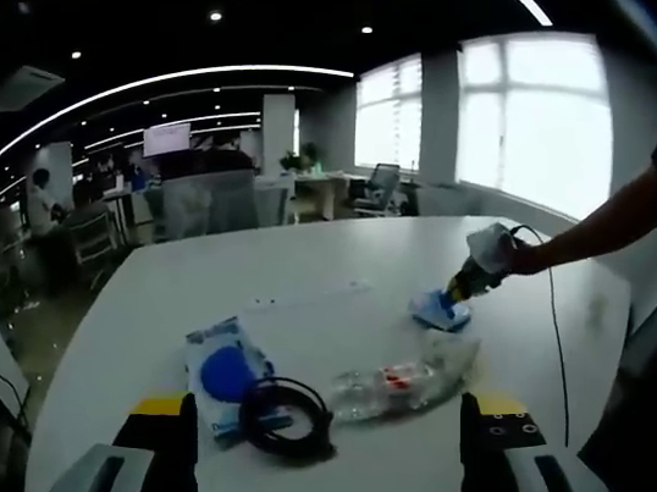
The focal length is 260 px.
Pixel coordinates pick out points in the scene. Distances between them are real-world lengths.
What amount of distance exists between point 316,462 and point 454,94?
9.973ft

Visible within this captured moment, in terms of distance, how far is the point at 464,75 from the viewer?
2048 mm

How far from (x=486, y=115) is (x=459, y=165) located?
64.9 centimetres

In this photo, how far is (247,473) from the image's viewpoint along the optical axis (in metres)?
0.199

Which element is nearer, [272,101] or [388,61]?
[388,61]

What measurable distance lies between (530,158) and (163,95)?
226.53 inches

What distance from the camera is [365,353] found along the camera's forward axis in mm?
381

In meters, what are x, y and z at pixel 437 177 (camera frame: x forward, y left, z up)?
(2.692, -1.223, 0.802)

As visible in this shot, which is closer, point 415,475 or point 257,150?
point 415,475

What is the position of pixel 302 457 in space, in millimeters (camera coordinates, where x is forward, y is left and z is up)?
(224, 35, -241)

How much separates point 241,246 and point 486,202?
7.229 ft

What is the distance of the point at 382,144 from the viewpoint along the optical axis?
12.098 feet

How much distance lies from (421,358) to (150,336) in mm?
521

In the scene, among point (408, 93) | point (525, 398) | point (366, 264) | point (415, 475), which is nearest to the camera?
point (415, 475)

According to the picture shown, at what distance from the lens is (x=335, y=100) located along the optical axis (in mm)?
4845

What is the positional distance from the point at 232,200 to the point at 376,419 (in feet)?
3.618

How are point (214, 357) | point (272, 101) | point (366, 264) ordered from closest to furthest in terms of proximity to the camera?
point (214, 357)
point (366, 264)
point (272, 101)

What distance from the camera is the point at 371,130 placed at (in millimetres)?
3917

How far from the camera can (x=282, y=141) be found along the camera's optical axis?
513.4 centimetres

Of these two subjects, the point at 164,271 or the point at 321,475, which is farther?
the point at 164,271

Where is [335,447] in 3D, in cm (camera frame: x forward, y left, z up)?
(23.6, -0.4, -23.4)

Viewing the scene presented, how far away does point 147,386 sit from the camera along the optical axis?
30.2 centimetres

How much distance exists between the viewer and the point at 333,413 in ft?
0.930
